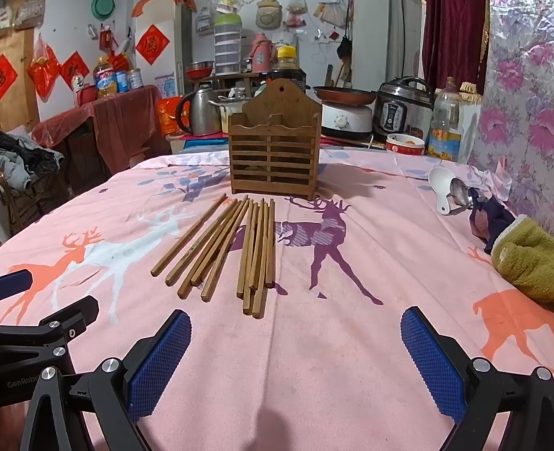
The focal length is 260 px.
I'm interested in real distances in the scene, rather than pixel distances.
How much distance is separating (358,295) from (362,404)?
0.103 metres

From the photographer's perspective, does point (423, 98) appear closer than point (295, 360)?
No

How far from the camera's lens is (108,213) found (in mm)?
375

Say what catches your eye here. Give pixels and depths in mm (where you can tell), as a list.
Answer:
- chopsticks (226,244): 284 mm
- nubby olive-green cloth (538,263)
- upright wooden holder (276,154): 396 mm
- white plastic spoon (442,188): 447 mm
- pink tablecloth (338,388): 136 mm

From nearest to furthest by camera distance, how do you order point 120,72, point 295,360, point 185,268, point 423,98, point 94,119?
point 295,360
point 185,268
point 423,98
point 94,119
point 120,72

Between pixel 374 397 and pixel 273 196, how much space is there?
33.6 cm

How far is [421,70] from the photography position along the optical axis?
1.005 meters

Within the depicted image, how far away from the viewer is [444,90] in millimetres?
588

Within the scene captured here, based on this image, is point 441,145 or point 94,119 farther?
point 94,119

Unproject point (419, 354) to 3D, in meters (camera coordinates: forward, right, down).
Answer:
(0.081, 0.056, 0.051)

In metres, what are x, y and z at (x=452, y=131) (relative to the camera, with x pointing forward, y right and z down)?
(0.604, 0.520, -0.293)

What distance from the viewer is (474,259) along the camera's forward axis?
0.790ft

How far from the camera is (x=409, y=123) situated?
2.663ft

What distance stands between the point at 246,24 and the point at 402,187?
2.423 m

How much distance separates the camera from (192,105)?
3.384ft

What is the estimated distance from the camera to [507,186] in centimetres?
45.1

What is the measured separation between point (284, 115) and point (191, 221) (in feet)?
0.782

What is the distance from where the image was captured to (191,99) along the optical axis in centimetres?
102.1
